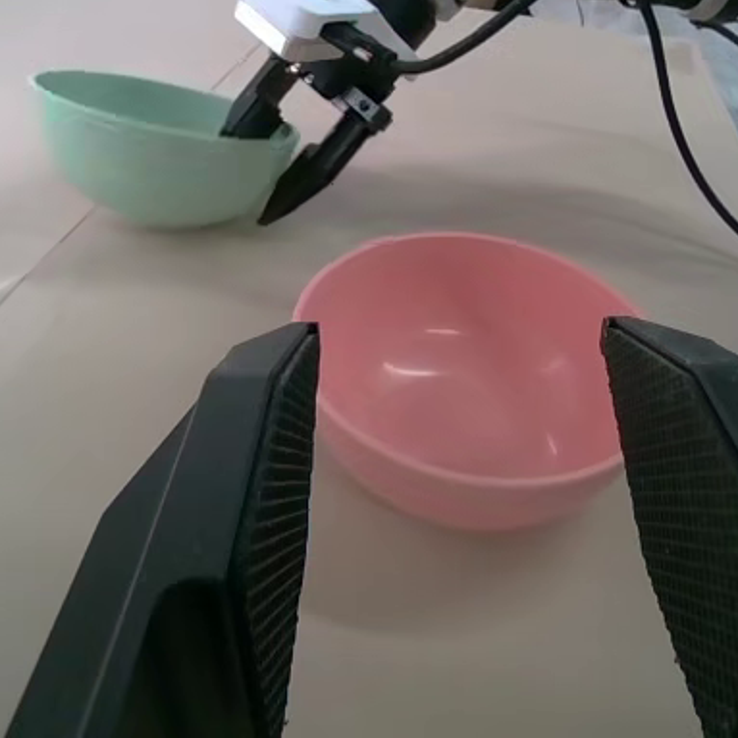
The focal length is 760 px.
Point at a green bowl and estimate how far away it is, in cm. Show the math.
Position in the image: (133, 141)
Opposite edges: (42, 130), (274, 180)
Size in the image = √((274 − 42)² + (180 − 130)²) = 237 px
True size ≈ 11.6 cm
Depth = focal length × true size / size in the image = 760 × 11.6 / 237 = 37.2 cm
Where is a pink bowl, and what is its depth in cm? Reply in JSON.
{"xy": [463, 401], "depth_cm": 32.4}
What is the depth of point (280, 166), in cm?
39.7
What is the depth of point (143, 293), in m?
0.374
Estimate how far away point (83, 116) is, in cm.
35.5
